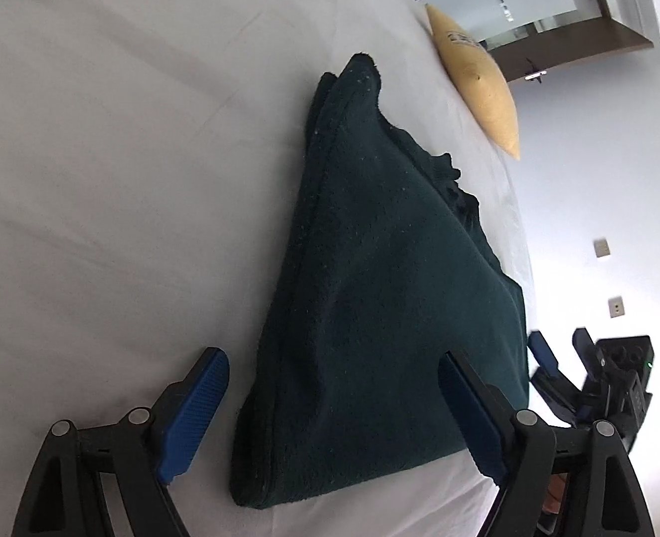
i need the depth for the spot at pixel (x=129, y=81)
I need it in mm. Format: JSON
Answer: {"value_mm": 92}
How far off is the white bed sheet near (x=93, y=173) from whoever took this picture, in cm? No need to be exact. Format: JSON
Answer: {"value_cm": 8}
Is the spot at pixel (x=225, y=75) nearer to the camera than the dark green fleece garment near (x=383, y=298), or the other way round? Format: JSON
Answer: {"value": "spot at pixel (x=225, y=75)"}
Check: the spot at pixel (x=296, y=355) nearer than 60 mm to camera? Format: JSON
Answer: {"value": false}
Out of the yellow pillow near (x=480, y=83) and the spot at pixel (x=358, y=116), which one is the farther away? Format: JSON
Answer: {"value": "yellow pillow near (x=480, y=83)"}
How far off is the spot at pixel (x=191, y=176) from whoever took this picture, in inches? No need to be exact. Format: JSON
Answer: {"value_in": 4}
